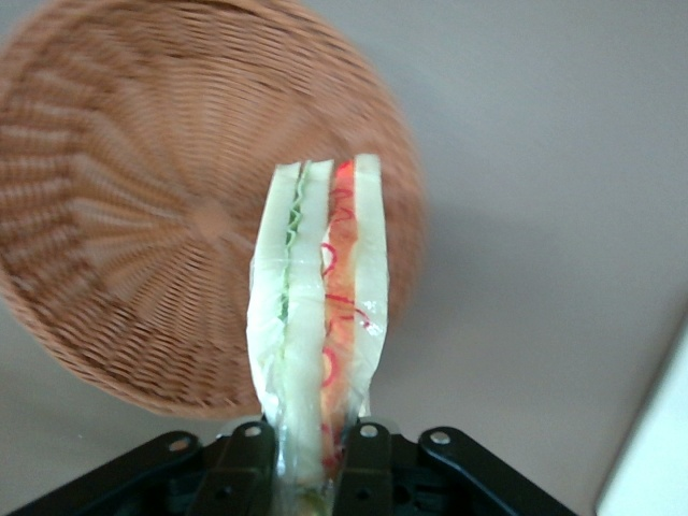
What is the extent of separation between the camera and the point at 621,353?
343 mm

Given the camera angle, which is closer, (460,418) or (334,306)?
(334,306)

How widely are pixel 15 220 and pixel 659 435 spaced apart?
538mm

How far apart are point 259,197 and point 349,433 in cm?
22.2

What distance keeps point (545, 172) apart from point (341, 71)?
0.546 feet

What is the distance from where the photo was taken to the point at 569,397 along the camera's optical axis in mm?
357

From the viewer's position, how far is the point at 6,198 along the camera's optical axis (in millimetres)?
278

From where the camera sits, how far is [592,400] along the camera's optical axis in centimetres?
35.7

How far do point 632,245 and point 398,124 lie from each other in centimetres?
21.2

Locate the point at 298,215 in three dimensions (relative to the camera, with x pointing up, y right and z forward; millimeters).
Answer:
(19, -19, 162)

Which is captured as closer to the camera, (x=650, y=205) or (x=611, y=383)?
(x=650, y=205)

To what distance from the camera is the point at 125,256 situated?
1.044ft

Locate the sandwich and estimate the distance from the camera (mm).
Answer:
(318, 323), 135 mm

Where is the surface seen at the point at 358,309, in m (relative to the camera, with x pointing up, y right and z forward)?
(-0.015, 0.004, 0.138)

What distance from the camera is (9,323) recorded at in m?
0.353

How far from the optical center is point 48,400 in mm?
375

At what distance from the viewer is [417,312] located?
1.110ft

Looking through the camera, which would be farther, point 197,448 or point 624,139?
point 624,139
